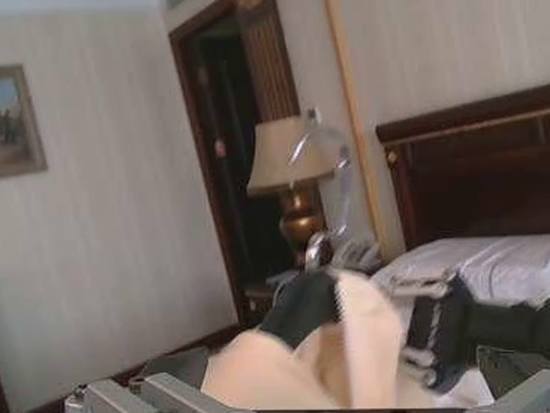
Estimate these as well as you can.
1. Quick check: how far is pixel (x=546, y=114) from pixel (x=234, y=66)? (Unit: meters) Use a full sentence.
Taking depth into account, pixel (x=546, y=114) and pixel (x=234, y=66) are 2.44 m apart.
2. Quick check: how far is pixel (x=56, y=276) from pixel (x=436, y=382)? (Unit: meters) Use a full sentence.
Taking depth into account, pixel (x=56, y=276) and pixel (x=436, y=382) are 3.45 m apart.
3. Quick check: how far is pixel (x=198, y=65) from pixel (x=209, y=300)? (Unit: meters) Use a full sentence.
Taking depth into account, pixel (x=198, y=65) and pixel (x=209, y=300) are 1.60 m apart.
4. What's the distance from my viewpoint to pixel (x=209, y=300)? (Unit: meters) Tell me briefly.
The image puts pixel (x=209, y=300) at a depth of 4.10 m.
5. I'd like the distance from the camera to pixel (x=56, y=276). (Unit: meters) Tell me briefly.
Looking through the camera, pixel (x=56, y=276) is about 3.54 m away.
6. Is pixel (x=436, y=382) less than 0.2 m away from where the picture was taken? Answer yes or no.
No
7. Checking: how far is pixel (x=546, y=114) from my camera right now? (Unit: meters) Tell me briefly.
The range from the camera to pixel (x=546, y=114) is 1.98 m.
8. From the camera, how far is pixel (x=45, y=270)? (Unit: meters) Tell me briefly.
The image puts pixel (x=45, y=270) at a depth of 3.51 m.
